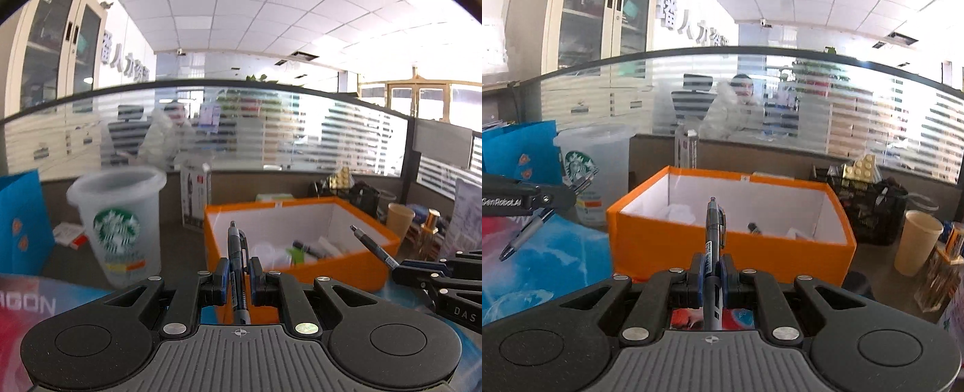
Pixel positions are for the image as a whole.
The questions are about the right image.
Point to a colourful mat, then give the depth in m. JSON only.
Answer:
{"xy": [530, 272], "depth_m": 0.295}

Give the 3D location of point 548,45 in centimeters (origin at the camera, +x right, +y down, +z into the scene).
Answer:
(-66.6, -59.4, 69.0)

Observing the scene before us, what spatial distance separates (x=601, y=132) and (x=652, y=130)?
0.542ft

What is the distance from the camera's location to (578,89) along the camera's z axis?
655 mm

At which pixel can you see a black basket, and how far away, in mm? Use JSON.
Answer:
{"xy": [873, 207], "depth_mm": 417}

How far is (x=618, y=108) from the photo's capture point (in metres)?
0.636

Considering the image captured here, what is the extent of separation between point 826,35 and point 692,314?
209.08 inches

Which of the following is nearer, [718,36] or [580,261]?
[580,261]

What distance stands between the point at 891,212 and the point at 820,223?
0.150 meters

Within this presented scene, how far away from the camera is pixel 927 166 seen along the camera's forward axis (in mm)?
444

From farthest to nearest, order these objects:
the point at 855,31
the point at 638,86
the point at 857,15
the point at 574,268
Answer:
the point at 855,31, the point at 857,15, the point at 638,86, the point at 574,268

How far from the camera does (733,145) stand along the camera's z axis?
0.569 m

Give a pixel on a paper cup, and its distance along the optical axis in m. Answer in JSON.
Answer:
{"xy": [920, 241], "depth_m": 0.310}

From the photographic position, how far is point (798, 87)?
0.489 metres

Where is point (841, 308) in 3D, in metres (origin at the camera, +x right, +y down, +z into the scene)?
(0.039, 0.036, 0.071)

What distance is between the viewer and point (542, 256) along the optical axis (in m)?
0.333

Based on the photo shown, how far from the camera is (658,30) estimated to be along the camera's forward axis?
1993mm

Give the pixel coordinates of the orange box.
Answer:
(729, 251)

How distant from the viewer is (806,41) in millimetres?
4105

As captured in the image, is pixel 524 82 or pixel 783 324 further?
pixel 524 82

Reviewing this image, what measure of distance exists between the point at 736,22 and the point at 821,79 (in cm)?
465.5

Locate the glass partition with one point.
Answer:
(788, 108)
